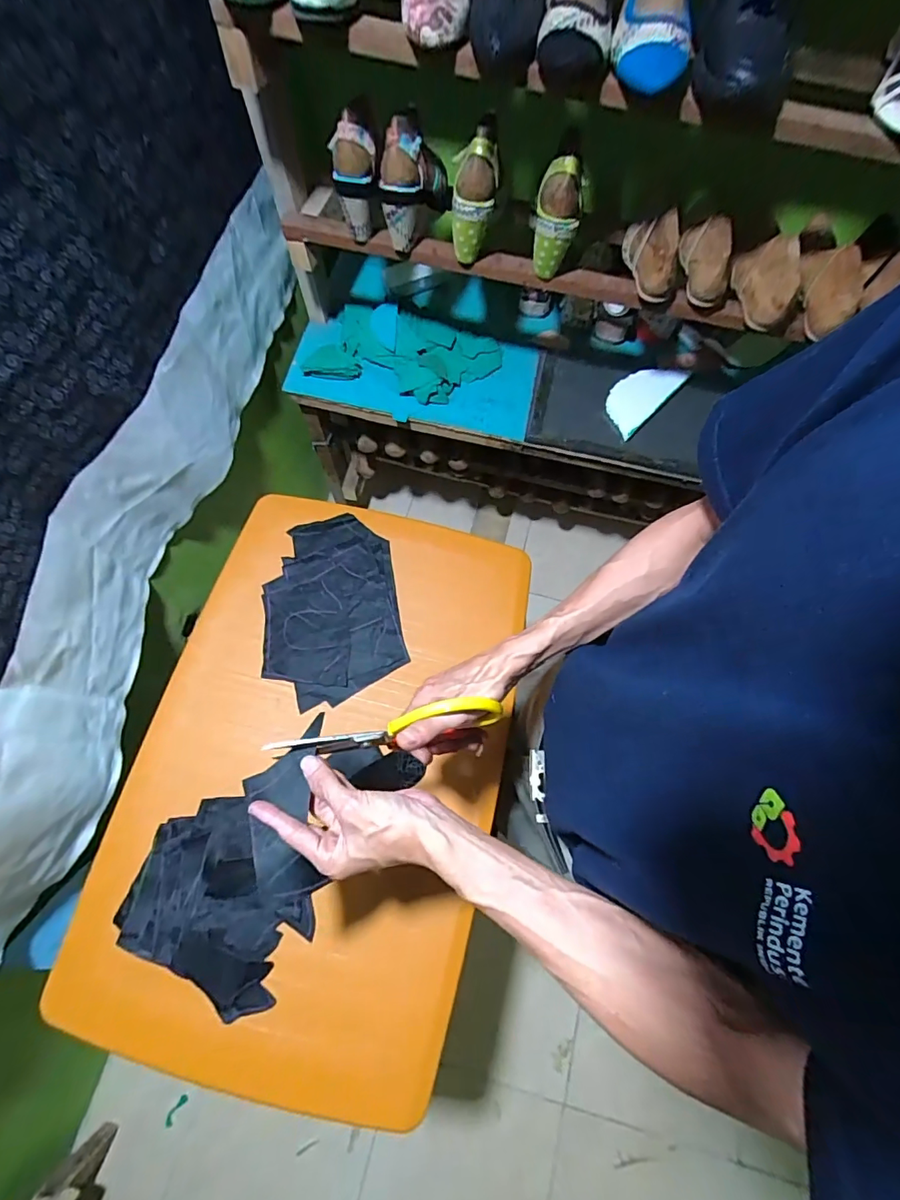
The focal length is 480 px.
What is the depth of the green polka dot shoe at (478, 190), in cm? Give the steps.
Edges: (480, 122), (472, 265)
True size parallel to the image plane ≈ 22.3 cm
Size in pixels = √((480 - 472)² + (265 - 122)²) = 143 px
Distance from the camera = focal length × true size / size in pixels = 480 × 22.3 / 143 = 74.9 cm
